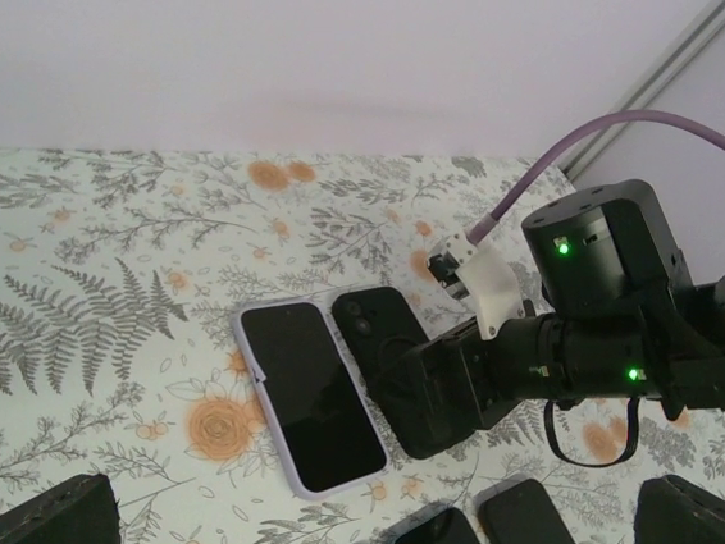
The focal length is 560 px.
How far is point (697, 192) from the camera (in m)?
0.753
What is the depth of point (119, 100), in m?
0.434
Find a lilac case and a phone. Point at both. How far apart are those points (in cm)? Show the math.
Lilac case: pixel (322, 304), depth ≈ 47.4 cm
Phone: pixel (325, 435), depth ≈ 38.8 cm
Offset in the image plane ≈ 9.3 cm
Depth offset = 47.4 - 38.8 = 8.6 cm
Straight-line distance = √(offset in the image plane² + depth offset²) = √(9.3² + 8.6²) = 12.7 cm
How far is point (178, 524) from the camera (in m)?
0.326
